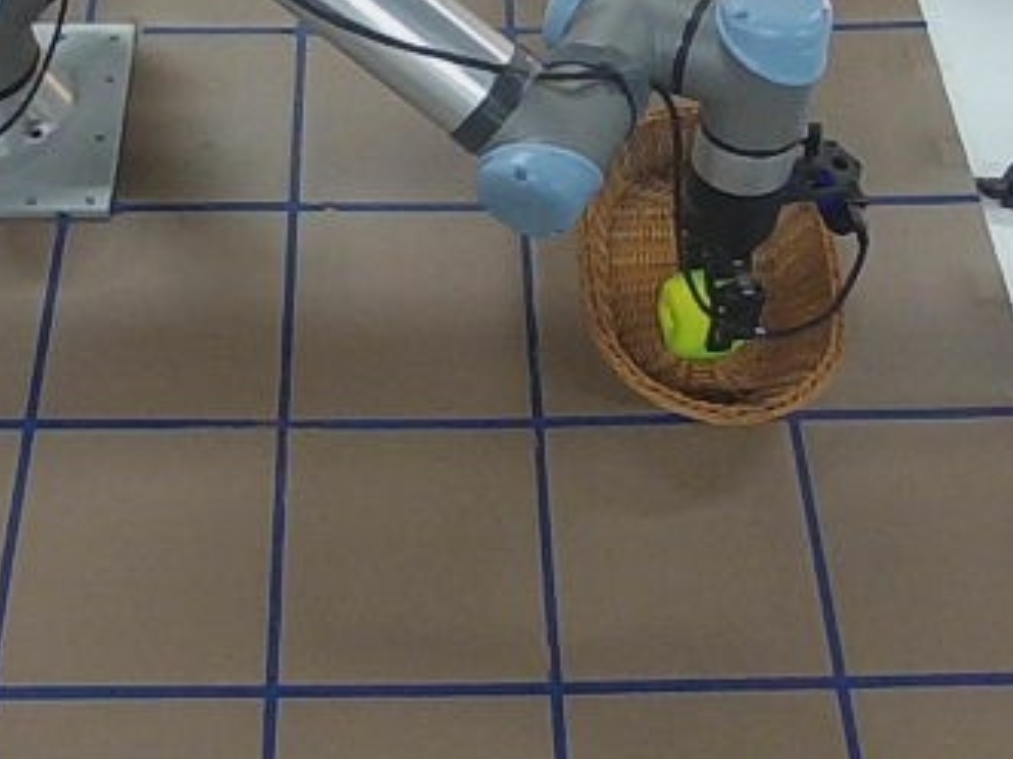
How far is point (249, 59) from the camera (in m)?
1.279
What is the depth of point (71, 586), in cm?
99.2
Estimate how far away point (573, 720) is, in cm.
93.3
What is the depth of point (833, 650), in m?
0.958
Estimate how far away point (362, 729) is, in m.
0.931
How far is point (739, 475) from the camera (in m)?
1.036
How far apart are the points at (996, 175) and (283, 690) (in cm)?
95.7
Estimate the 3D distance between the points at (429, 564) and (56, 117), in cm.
60.2
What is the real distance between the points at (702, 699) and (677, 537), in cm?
13.6
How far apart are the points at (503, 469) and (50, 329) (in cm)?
46.5
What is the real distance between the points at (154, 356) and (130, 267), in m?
0.106
